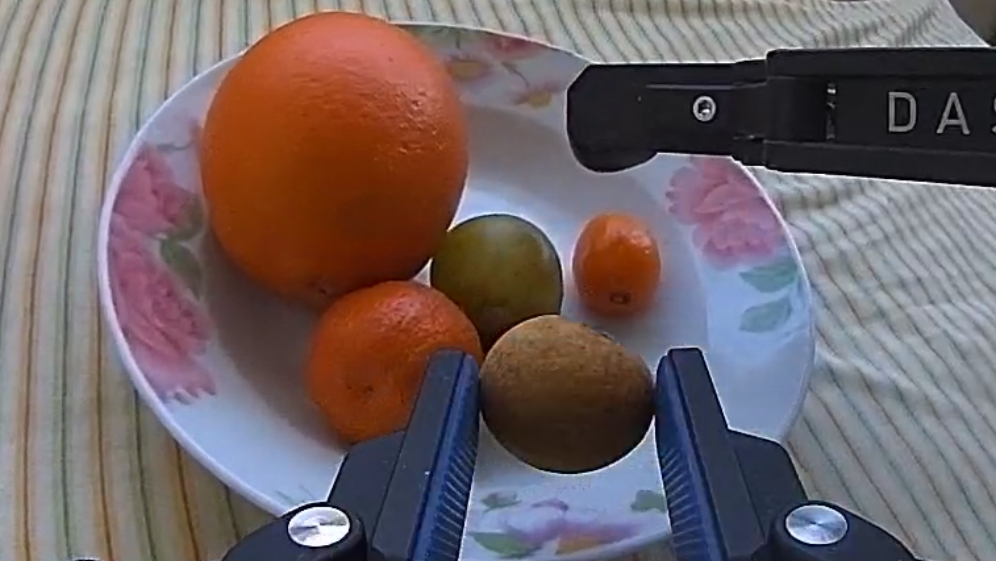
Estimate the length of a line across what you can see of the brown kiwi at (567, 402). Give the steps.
Actual size ~ 2.4 cm
Edges: (567, 320), (567, 473)
Size in pixels = 473 - 320 = 153 px
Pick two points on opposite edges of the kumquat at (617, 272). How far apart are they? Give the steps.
Actual size ~ 2.8 cm
Edges: (617, 212), (617, 319)
Size in pixels = 319 - 212 = 107 px
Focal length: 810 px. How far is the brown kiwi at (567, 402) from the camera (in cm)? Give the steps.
Depth = focal length * actual size / size in pixels = 810 * 2.4 / 153 = 12.7 cm
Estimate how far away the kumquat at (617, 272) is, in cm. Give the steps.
Depth = focal length * actual size / size in pixels = 810 * 2.8 / 107 = 21.2 cm
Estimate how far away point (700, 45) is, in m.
0.360
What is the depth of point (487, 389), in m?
0.123
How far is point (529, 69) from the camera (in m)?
0.258
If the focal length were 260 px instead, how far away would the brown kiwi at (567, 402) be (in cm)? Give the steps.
Depth = focal length * actual size / size in pixels = 260 * 2.4 / 153 = 4.1 cm
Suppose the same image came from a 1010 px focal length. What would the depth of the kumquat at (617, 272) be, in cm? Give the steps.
Depth = focal length * actual size / size in pixels = 1010 * 2.8 / 107 = 26.4 cm
